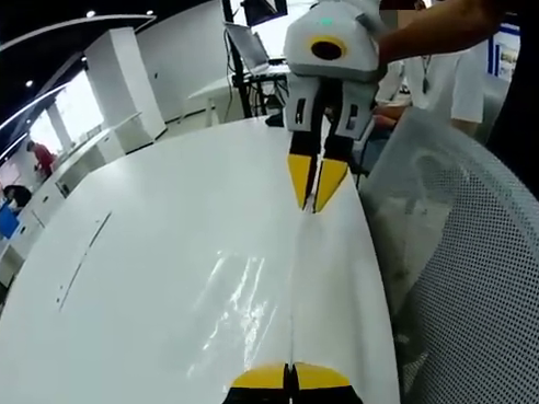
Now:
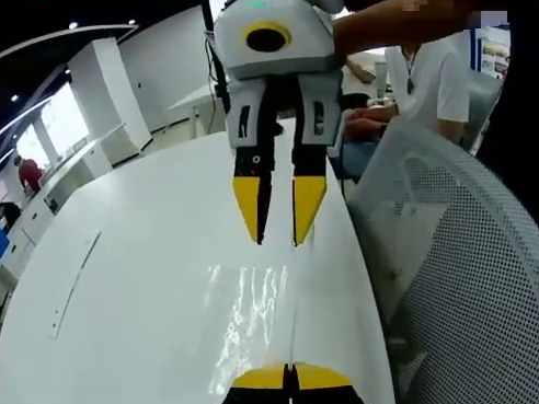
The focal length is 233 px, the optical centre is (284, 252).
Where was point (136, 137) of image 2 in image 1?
[150, 126]
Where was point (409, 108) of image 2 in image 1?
[424, 106]
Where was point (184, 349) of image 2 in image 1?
[186, 333]
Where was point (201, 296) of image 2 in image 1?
[206, 281]
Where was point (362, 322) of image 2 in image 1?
[367, 315]
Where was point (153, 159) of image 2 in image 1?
[169, 146]
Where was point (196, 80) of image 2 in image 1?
[214, 71]
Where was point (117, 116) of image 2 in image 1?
[133, 105]
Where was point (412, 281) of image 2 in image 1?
[420, 277]
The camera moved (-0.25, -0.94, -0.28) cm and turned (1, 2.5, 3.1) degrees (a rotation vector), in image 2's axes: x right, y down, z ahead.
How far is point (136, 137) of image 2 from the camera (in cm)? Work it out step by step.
Same point in image 1: (150, 126)
Lens distortion: too large to triangulate
Estimated depth ≈ 325.8 cm
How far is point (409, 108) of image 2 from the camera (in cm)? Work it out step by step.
Same point in image 1: (424, 106)
Lens distortion: too large to triangulate
Estimated depth ≈ 56.8 cm
